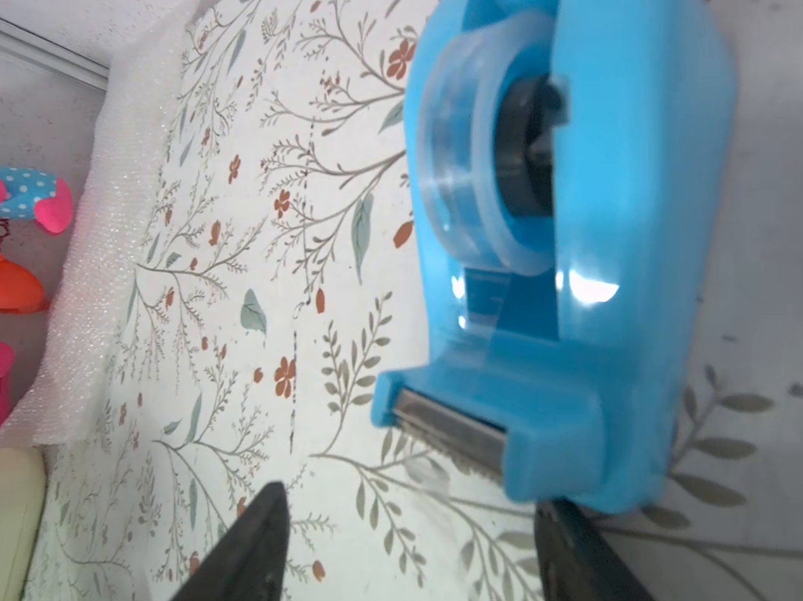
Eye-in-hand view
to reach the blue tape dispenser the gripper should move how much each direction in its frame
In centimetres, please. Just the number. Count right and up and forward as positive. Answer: [2.5, 8.0, 0.9]
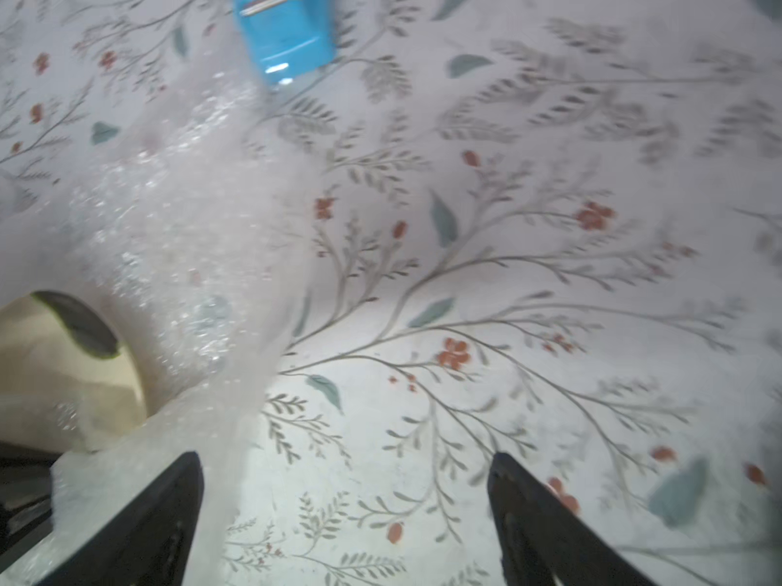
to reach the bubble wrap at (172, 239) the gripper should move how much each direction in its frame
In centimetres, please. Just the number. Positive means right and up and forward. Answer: [-12.3, 1.4, 15.5]
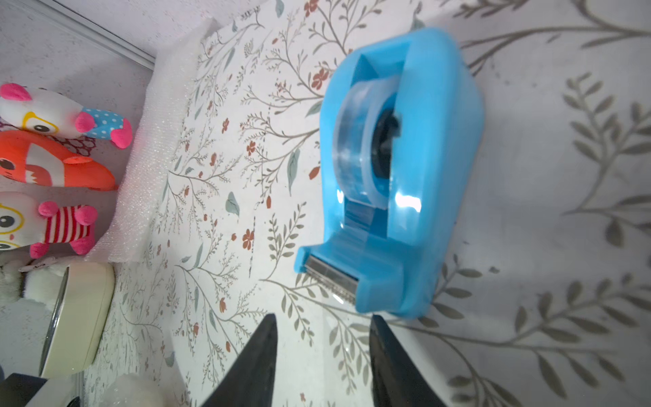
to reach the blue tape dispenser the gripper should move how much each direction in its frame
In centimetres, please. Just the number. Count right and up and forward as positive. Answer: [2.5, 8.0, 1.6]
